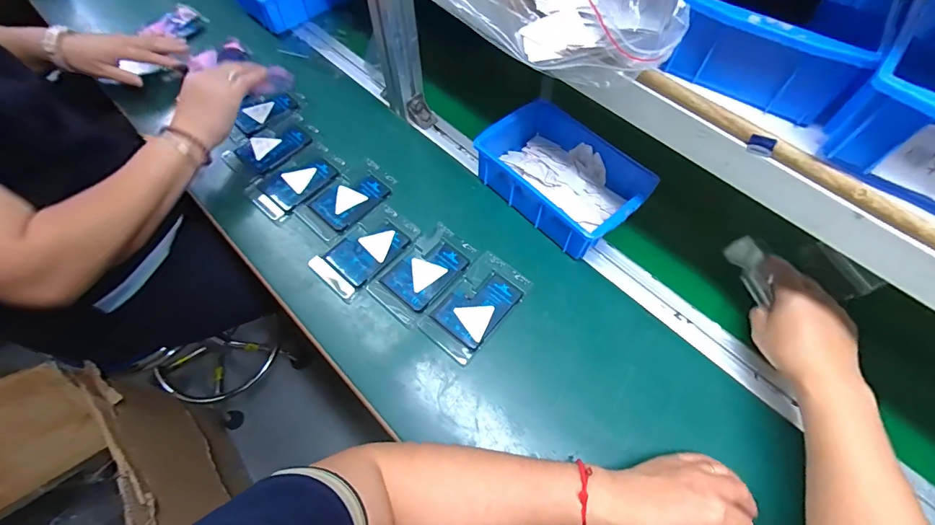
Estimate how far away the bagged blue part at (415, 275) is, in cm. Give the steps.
Endpoints: (455, 235), (386, 309)
True size ≈ 12.2 cm
Apparent size = sqrt((455 - 386)^2 + (309 - 235)^2) = 101 px
Focal length ≈ 420 px
Distance from the camera = focal length * true size / apparent size = 420 * 12.2 / 101 = 50.7 cm
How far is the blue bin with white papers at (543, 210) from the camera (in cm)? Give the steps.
Endpoints: (499, 120), (622, 223)
True size ≈ 21.0 cm
Apparent size = sqrt((622 - 499)^2 + (223 - 120)^2) = 160 px
Distance from the camera = focal length * true size / apparent size = 420 * 21.0 / 160 = 55.1 cm
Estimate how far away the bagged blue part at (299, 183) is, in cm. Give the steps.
Endpoints: (261, 211), (333, 155)
True size ≈ 12.7 cm
Apparent size = sqrt((333 - 261)^2 + (211 - 155)^2) = 91 px
Distance from the camera = focal length * true size / apparent size = 420 * 12.7 / 91 = 58.6 cm
